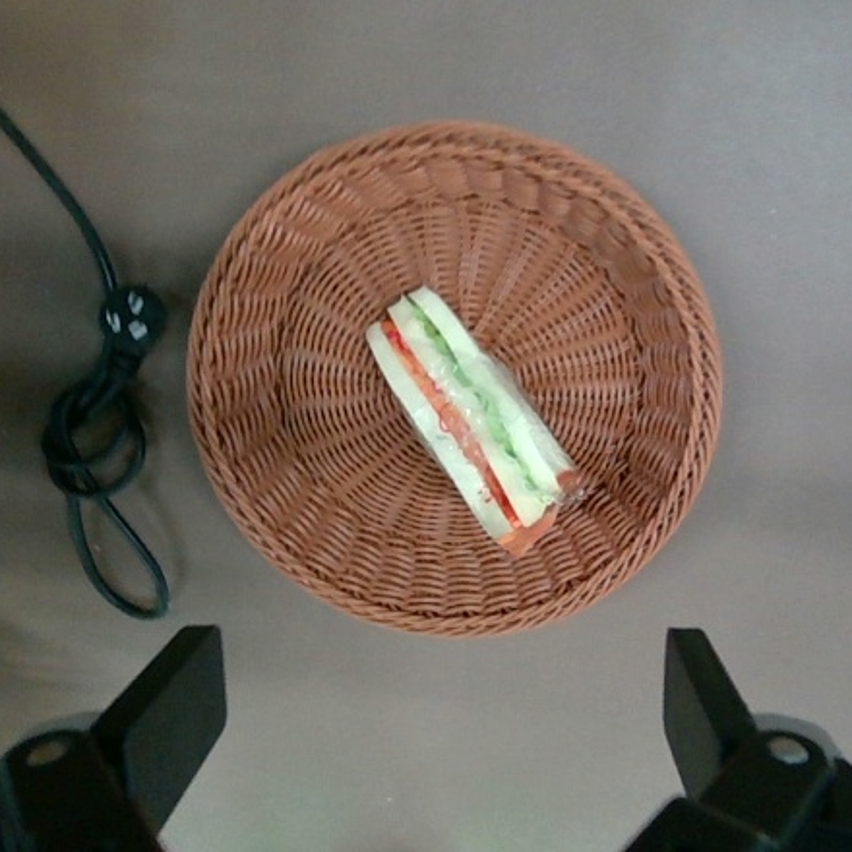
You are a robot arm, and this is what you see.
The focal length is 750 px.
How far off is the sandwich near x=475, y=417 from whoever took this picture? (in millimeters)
It's about 373 mm away.
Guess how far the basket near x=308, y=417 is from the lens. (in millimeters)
I'd say 459 mm.
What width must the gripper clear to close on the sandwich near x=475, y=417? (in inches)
The sandwich near x=475, y=417: about 2.2 in.
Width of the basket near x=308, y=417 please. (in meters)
The basket near x=308, y=417: about 0.289 m.
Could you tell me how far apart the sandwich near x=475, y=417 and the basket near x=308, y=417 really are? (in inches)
Roughly 5.4 in.
